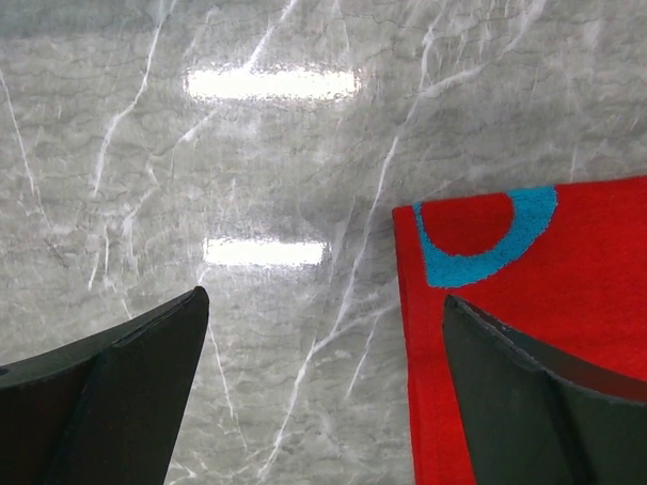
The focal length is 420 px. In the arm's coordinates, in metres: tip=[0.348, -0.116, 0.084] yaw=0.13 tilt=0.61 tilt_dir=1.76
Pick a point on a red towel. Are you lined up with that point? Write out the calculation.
Red towel: at (574, 263)
Going straight down, the gripper lands at: (336, 249)
Offset right in the picture ≈ 0.120 m
Offset up in the picture ≈ -0.003 m
Picture right, in the arm's axes = (cos(yaw), sin(yaw)) = (cos(0.13), sin(0.13)) = (0.992, 0.130)
Picture up, in the arm's axes = (-sin(yaw), cos(yaw)) = (-0.130, 0.992)
Move = offset right × picture right + offset up × picture up = 0.120 × (0.992, 0.130) + (-0.003) × (-0.130, 0.992) = (0.119, 0.013) m
New position = tip + move = (0.348, -0.116) + (0.119, 0.013) = (0.467, -0.103) m
Length of the move = √(0.119² + 0.013²) = 0.120 m
Lined up (within 0.02 m)? 0.120 ≥ 0.02, so no
